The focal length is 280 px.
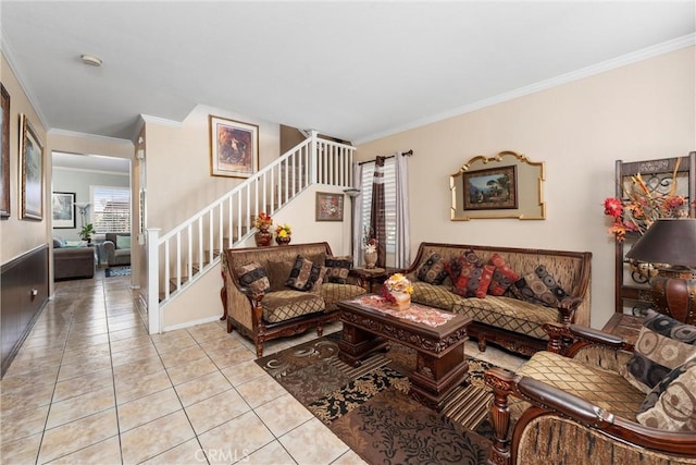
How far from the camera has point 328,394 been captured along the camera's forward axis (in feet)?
7.18

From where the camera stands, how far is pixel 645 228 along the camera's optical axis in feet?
8.32

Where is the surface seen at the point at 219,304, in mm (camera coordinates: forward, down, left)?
(3867, 980, 1759)

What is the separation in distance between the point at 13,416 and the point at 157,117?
376 cm

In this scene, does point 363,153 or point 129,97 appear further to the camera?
point 363,153

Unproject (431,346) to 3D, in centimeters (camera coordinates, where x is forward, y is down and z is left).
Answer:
(206, 83, -61)

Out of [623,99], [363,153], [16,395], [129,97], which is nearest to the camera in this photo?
[16,395]

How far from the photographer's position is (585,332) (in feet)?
5.95

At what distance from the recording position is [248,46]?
2506 millimetres

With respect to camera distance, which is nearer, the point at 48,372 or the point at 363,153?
the point at 48,372

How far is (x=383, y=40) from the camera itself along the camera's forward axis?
8.02 ft

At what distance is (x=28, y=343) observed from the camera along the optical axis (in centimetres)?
301

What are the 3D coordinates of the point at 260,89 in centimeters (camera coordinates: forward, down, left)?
(338, -170, 105)

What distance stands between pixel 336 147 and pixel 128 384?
442 cm

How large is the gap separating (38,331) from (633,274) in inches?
252

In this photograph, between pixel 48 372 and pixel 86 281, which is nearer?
pixel 48 372

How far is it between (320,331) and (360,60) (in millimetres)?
2915

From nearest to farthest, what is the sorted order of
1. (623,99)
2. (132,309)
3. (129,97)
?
(623,99), (129,97), (132,309)

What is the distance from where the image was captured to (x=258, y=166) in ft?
17.1

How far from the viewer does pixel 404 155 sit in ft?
15.0

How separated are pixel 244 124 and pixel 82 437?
4528mm

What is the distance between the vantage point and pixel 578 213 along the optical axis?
9.91ft

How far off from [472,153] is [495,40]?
1534 millimetres
